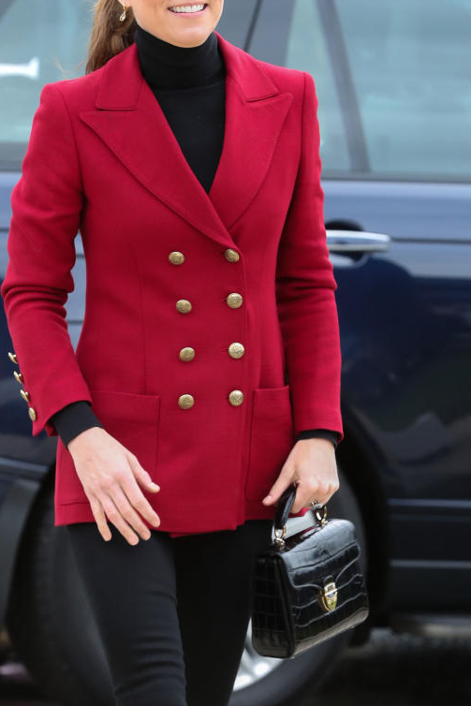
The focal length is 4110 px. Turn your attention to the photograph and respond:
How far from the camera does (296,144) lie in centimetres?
604

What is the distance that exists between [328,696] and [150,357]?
5333 millimetres

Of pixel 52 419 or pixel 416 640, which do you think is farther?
pixel 416 640

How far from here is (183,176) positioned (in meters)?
5.77

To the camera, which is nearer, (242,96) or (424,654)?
(242,96)

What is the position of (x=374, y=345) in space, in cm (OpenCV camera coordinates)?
(32, -2, 939)

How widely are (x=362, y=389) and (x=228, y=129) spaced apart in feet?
11.7

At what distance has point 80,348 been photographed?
19.6ft

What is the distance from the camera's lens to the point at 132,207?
579 centimetres

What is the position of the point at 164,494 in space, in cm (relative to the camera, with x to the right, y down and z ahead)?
(-10, 20, 582)

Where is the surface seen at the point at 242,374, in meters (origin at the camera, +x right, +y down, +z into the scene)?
(0.01, 0.03, 5.90)

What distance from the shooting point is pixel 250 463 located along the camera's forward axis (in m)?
5.95

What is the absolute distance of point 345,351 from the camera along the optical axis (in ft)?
30.8

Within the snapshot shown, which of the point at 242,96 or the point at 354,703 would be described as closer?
the point at 242,96

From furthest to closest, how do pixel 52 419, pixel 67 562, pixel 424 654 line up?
pixel 424 654 → pixel 67 562 → pixel 52 419

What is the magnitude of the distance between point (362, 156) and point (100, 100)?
150 inches

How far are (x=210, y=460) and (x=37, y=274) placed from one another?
0.36 metres

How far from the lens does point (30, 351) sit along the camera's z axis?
5810 millimetres

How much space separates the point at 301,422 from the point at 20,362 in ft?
1.48

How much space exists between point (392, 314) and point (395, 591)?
712 mm

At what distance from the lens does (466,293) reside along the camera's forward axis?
9449mm

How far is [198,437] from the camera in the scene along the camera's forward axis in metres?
5.85

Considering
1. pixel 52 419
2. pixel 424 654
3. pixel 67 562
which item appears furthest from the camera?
pixel 424 654
